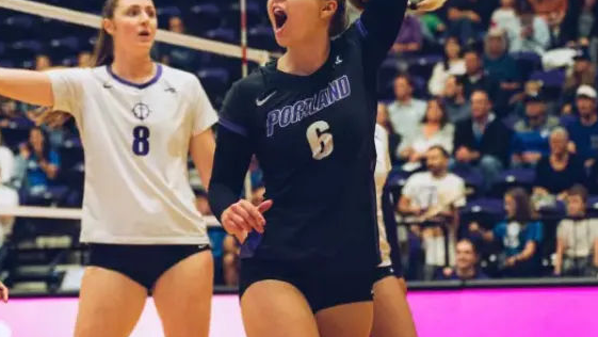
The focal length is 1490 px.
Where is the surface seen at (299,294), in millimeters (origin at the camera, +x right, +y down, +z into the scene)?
(0, 327, 3871)

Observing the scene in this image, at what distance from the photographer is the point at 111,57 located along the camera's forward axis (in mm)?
5683

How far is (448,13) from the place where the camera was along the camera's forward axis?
47.3ft

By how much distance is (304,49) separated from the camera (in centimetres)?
402

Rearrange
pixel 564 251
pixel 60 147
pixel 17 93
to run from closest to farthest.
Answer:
pixel 17 93, pixel 564 251, pixel 60 147

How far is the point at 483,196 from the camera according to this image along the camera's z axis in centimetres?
1191

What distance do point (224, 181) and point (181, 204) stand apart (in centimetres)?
147

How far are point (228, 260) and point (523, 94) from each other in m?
3.24

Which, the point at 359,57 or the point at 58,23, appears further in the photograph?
the point at 58,23

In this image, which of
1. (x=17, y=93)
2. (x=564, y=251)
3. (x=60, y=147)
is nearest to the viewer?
(x=17, y=93)

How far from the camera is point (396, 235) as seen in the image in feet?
20.0

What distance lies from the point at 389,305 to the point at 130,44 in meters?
1.40

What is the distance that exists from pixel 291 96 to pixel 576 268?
6.98m

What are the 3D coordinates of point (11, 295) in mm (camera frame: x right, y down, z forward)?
(-2054, 910, 10587)

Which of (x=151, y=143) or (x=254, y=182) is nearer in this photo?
(x=151, y=143)

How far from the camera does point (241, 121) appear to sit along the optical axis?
4.00 meters

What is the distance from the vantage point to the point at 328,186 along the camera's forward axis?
12.8 feet

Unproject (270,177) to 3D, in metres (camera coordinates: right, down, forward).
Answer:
(-0.08, 0.02, 3.98)

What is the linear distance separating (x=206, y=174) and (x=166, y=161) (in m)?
0.31

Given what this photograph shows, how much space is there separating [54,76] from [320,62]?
1.66 m

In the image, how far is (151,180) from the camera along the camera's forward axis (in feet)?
18.0

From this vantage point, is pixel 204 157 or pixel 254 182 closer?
pixel 204 157

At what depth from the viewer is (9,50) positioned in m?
15.3
